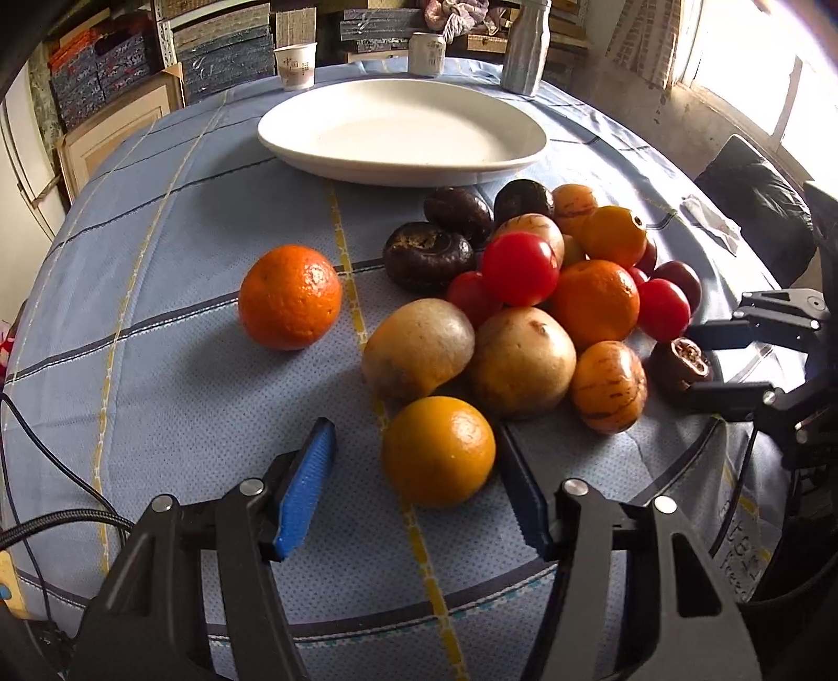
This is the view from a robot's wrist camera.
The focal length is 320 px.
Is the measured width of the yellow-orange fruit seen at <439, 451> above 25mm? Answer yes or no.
Yes.
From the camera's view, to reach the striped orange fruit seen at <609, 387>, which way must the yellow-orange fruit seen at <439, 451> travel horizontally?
Right.
